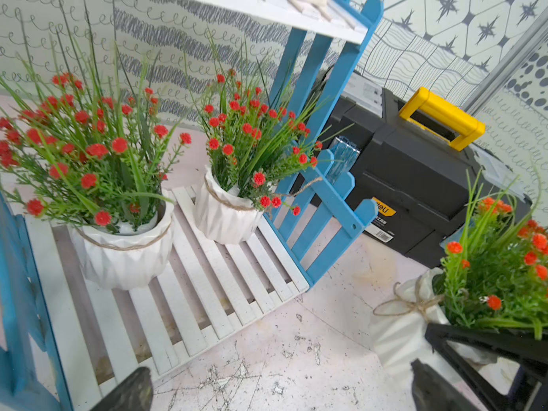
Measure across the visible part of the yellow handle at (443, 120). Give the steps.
Real size ~ 12.4 cm
Edges: (409, 100), (475, 139)
Size in the image = sqrt((475 - 409)**2 + (139 - 100)**2) = 77 px
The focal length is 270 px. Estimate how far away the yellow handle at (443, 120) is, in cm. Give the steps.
Depth = focal length * real size / size in the image = 270 * 12.4 / 77 = 43.5 cm
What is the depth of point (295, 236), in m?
0.451
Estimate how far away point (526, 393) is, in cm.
17.7
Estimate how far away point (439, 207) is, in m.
0.438
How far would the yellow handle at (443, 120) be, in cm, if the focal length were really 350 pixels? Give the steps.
Depth = focal length * real size / size in the image = 350 * 12.4 / 77 = 56.4 cm
